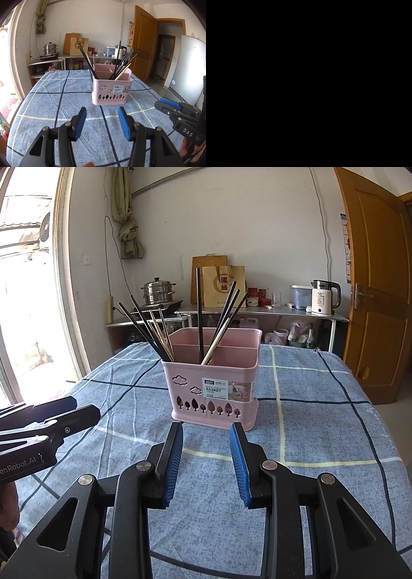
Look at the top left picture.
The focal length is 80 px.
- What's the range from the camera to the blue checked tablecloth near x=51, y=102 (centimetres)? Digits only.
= 27.6
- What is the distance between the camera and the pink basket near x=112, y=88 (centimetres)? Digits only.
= 28.5
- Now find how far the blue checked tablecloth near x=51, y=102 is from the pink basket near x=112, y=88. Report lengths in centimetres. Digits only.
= 25.2
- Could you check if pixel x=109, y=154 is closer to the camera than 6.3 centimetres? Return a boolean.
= False
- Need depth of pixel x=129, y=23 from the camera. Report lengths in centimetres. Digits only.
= 131.8
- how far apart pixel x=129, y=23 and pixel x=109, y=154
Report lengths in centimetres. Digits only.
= 215.7
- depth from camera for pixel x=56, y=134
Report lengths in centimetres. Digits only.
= 6.1
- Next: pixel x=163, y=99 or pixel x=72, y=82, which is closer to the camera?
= pixel x=163, y=99
